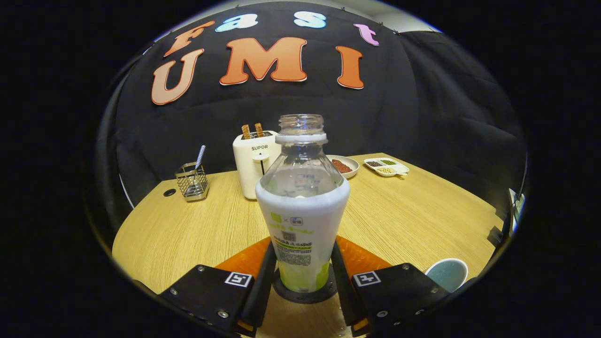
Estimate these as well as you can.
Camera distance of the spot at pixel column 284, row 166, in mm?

86 millimeters

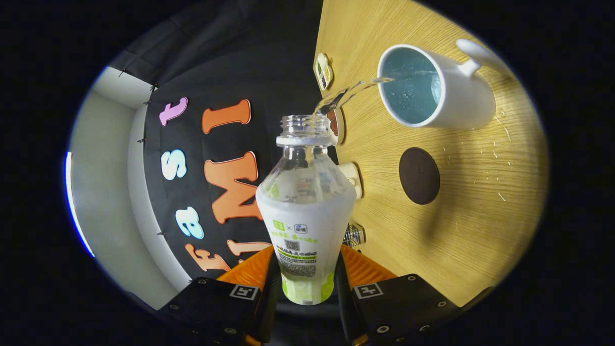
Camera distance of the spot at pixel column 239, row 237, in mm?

757 millimeters

